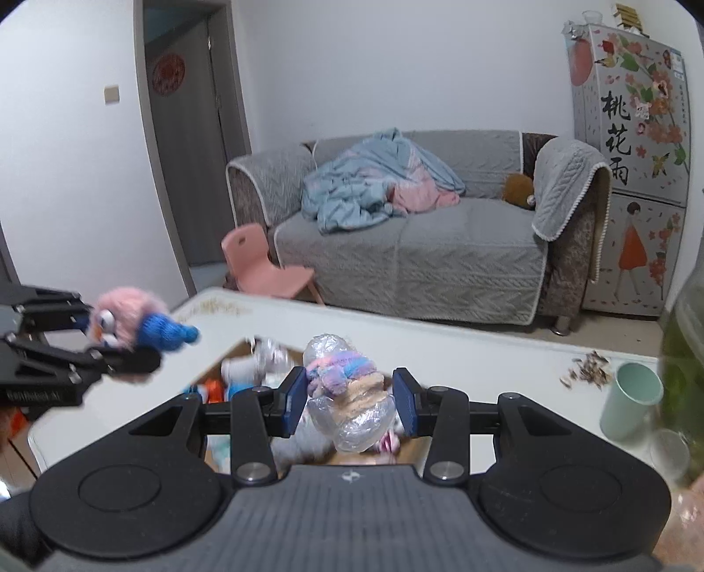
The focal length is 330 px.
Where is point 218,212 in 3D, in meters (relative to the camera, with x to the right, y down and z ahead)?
(-0.910, -0.603, 2.066)

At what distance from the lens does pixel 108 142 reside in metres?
1.000

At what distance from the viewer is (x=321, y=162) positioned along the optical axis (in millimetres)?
1668

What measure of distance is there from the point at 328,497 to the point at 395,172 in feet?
4.918

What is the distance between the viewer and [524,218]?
3.684 feet

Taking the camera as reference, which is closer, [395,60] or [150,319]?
[150,319]

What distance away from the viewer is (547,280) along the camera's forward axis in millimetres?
1009

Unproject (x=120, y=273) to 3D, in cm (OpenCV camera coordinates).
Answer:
(-103.7, -12.0, 120.1)

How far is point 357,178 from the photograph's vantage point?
1.364 m

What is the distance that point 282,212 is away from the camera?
1.472 m

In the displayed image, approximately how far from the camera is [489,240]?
3.417 ft

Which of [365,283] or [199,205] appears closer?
[365,283]

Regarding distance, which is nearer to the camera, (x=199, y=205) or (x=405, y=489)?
(x=405, y=489)

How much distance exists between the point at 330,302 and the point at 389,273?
322 millimetres

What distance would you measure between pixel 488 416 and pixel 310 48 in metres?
2.037

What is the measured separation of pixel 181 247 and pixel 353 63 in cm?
135.7

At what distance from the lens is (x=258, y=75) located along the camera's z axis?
5.373ft

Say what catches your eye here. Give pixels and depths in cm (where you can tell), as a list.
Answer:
- mint cup [634,401]
- pink chair [264,264]: 139.0 cm
- grey sofa [418,247]: 114.3 cm
